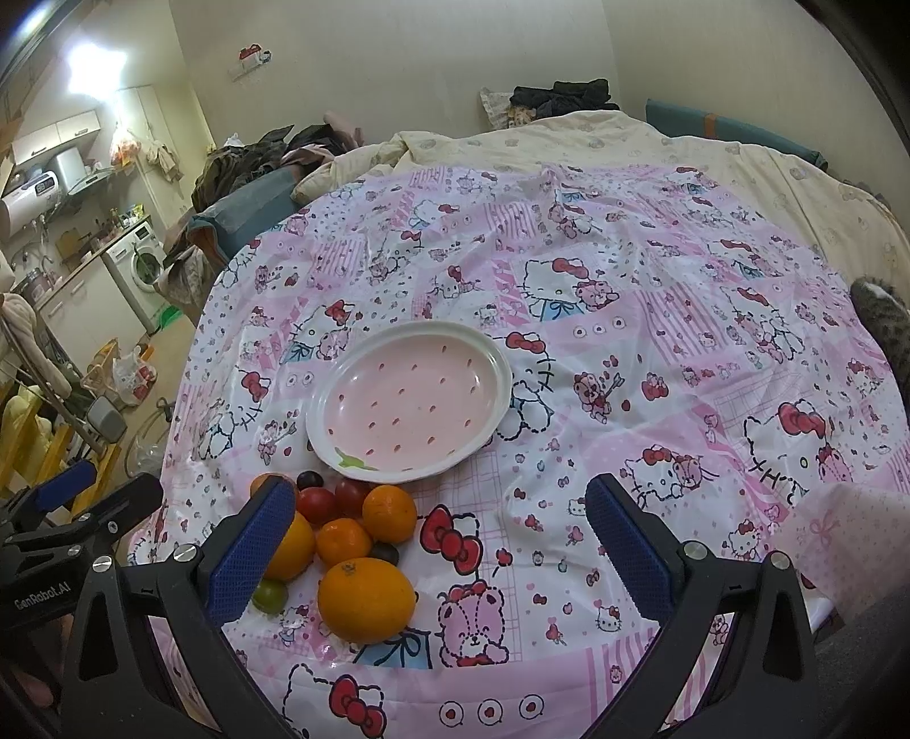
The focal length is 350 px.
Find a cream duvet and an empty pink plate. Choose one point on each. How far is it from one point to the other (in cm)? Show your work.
Cream duvet: at (626, 142), depth ≈ 82.5 cm
Empty pink plate: at (489, 353), depth ≈ 34.4 cm
Difference in the image plane ≈ 91.8 cm
Depth difference = 82.5 - 34.4 = 48.1 cm
Straight-line distance = √(difference in the image plane² + depth difference²) = √(91.8² + 48.1²) = 103.6 cm
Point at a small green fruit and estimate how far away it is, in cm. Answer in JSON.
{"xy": [269, 596], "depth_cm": 20.2}
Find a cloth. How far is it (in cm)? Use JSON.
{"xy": [654, 319], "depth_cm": 32.2}
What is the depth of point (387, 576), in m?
0.19
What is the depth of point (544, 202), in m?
0.54
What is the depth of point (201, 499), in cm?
28.4
